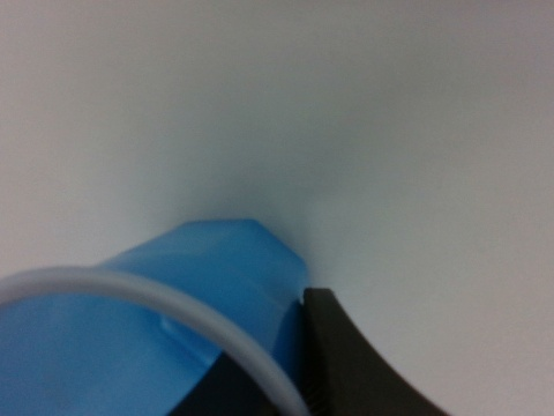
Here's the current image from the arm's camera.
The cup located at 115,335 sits 6.0 inches from the camera.
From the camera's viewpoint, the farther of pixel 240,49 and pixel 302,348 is pixel 240,49.
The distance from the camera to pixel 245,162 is 5.7 inches.
